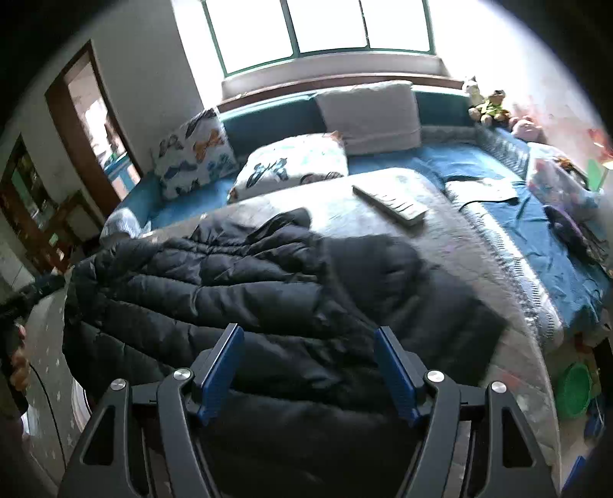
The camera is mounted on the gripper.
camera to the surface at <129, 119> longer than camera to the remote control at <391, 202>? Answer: yes
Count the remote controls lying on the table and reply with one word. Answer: One
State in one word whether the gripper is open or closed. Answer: Open
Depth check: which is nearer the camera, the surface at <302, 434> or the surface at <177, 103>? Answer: Of the surface at <302, 434> and the surface at <177, 103>, nearest the camera position is the surface at <302, 434>.
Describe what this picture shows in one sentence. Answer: A gripper's two jaws are held over a black quilted garment on a table, with a blue sofa, cushions and a window behind it.
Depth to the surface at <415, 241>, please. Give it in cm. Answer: From the look of it, the surface at <415, 241> is 28.1 centimetres from the camera.
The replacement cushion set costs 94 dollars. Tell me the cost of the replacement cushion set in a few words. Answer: 94 dollars
